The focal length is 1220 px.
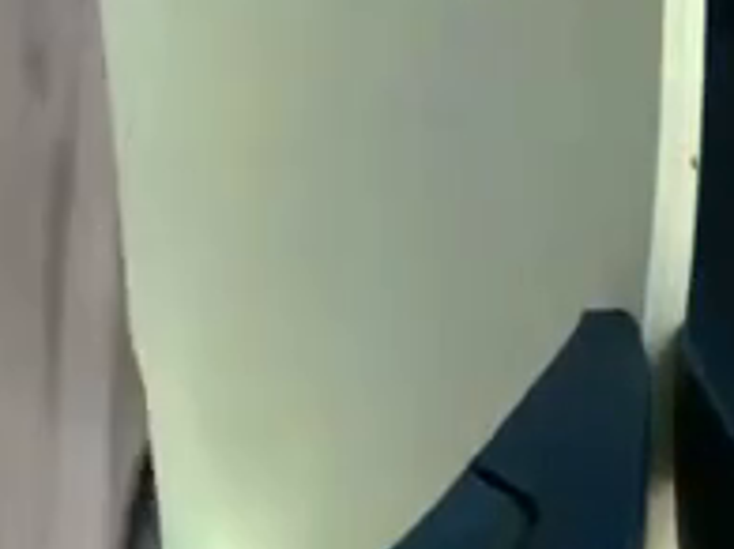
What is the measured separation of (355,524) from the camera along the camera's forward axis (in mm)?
140

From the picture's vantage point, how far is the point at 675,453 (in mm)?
92

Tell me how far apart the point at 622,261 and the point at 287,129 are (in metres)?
0.042

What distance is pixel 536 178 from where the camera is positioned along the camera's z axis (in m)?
0.121

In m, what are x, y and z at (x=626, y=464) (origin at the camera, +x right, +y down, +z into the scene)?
(0.016, 0.012, 0.075)

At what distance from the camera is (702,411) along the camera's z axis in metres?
0.085

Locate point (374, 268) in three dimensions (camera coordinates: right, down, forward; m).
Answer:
(0.001, -0.001, 0.134)

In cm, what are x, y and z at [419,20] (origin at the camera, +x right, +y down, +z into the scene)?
(0.6, -2.6, 12.5)

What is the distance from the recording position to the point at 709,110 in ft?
0.677

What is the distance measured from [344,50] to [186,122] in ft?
0.077

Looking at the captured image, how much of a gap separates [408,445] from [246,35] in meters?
0.049

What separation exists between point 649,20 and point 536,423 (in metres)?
0.047

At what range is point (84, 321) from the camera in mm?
236

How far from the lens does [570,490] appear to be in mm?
71

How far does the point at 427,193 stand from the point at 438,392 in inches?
0.83

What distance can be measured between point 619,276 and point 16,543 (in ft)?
0.540

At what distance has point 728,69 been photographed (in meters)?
0.202

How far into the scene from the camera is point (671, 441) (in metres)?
0.092
